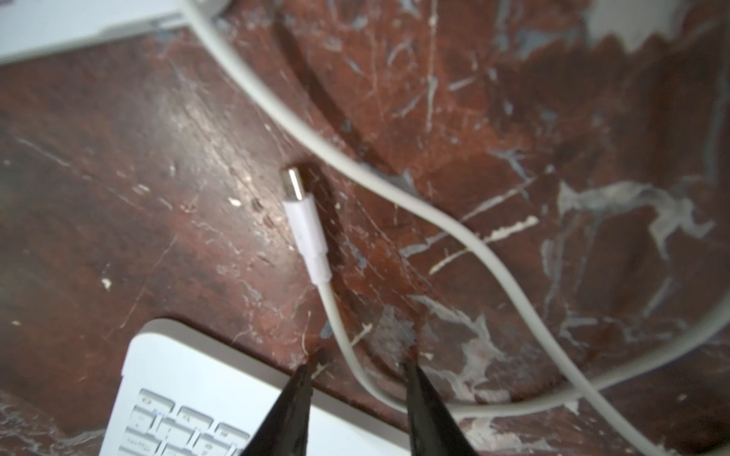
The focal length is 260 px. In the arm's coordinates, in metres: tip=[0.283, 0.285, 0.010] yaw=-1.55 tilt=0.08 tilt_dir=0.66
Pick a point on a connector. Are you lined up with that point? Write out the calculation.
Connector: at (300, 208)
Going straight down, the gripper lands at: (358, 375)
Error right in the image: about -0.015 m
Error up in the image: about 0.062 m
Image right, in the arm's axes = (cos(yaw), sin(yaw)) = (cos(-1.55), sin(-1.55)) = (0.021, -1.000)
Image up, in the arm's axes = (-sin(yaw), cos(yaw)) = (1.000, 0.021)
Move = error right * image right + error up * image up = -0.015 * (0.021, -1.000) + 0.062 * (1.000, 0.021) = (0.062, 0.016) m
Target = tip + move = (0.283, 0.285) + (0.062, 0.016) = (0.345, 0.301) m
Length of the move = sqrt(0.062^2 + 0.016^2) = 0.064 m
Lined up (within 0.02 m)? 0.064 >= 0.02, so no
